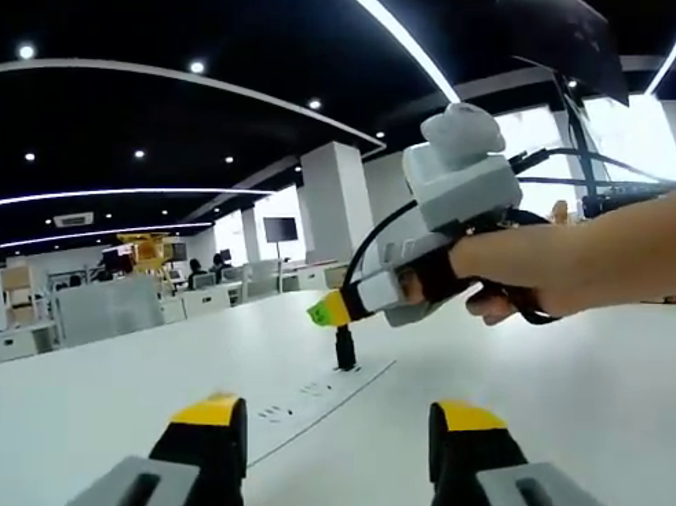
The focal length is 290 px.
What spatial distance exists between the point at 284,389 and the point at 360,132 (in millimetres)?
4430

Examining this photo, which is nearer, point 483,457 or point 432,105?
point 483,457

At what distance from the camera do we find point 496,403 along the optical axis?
0.144m

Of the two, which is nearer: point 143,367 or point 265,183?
point 143,367

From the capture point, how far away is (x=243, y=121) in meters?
3.447

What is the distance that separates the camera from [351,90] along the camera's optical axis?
3210mm

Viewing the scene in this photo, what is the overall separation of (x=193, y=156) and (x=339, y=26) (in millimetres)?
3018

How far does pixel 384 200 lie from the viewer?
17.913 ft

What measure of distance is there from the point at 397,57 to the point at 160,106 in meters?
2.716

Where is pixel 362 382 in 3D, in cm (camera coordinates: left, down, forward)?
(-2.0, 10.4, 21.6)

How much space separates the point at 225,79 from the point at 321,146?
208.1 centimetres

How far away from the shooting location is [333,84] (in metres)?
3.045

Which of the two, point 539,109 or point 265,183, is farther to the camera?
point 265,183

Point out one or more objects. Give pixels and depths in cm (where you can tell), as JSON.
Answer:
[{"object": "flat socket strip", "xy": [307, 407], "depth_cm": 18.6}, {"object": "white counter", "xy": [33, 435]}]

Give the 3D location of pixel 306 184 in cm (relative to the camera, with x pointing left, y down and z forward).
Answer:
(49.5, -107.7, 448.1)

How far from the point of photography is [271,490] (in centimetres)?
10.1

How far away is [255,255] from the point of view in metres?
5.926

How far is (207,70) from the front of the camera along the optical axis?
224.7 cm
